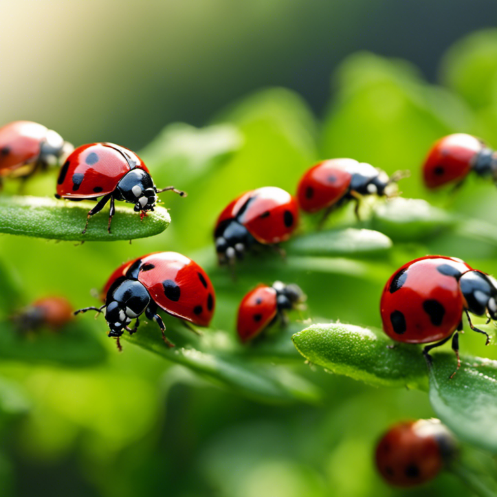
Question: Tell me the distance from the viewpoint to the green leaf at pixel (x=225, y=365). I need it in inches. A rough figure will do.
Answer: That's 2 in.

